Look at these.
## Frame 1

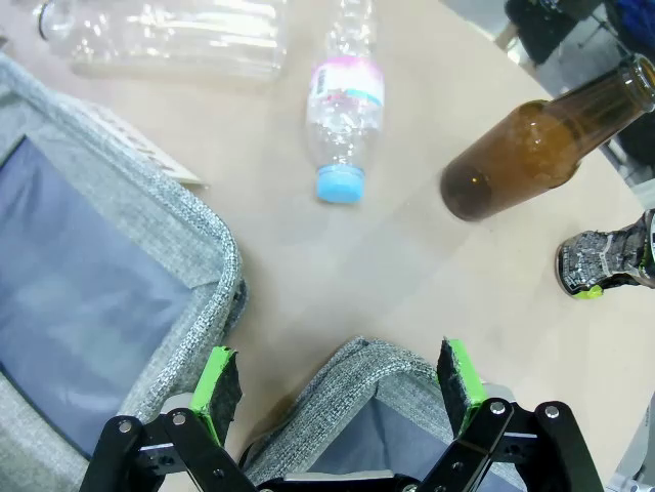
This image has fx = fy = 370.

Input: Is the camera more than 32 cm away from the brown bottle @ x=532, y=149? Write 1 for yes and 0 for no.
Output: 0
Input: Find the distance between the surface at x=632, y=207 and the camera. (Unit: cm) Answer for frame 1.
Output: 32.7 cm
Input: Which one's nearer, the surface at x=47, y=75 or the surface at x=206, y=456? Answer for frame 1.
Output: the surface at x=206, y=456
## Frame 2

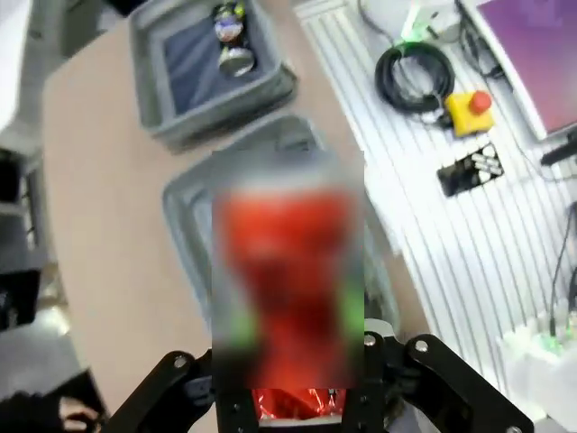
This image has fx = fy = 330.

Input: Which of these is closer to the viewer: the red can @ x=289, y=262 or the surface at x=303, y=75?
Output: the red can @ x=289, y=262
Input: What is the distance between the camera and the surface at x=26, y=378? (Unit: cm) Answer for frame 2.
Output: 137.6 cm
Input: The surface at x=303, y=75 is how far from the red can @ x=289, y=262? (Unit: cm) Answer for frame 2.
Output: 44.4 cm
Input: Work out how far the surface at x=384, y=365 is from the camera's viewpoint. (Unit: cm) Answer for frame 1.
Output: 17.9 cm
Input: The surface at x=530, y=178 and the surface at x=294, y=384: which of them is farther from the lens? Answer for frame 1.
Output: the surface at x=294, y=384
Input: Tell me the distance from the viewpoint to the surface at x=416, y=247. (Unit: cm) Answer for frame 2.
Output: 56.7 cm
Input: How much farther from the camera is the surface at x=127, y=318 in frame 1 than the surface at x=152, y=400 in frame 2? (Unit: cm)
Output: 14.7 cm
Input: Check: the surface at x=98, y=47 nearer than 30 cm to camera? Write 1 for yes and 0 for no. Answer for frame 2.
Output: 0
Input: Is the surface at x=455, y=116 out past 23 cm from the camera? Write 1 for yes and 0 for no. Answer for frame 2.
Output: 1
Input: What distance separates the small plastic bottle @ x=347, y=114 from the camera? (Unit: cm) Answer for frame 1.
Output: 23.8 cm
